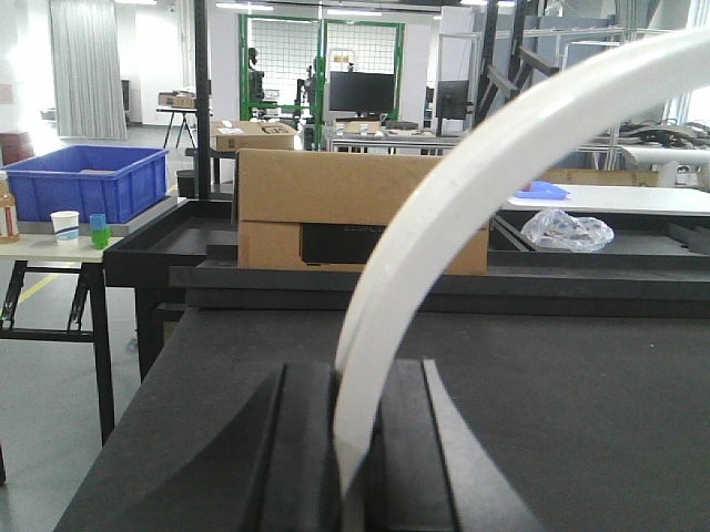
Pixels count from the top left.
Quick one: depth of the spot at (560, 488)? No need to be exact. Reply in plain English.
In this image, the depth of the spot at (560, 488) is roughly 600 mm.
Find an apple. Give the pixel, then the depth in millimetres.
I'd need a view that shows the apple, and this one doesn't.
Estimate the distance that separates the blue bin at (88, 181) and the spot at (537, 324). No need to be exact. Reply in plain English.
From the blue bin at (88, 181) to the spot at (537, 324) it is 1231 mm.
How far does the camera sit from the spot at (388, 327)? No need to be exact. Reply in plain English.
From the viewpoint of this photo, the spot at (388, 327) is 82 mm away.
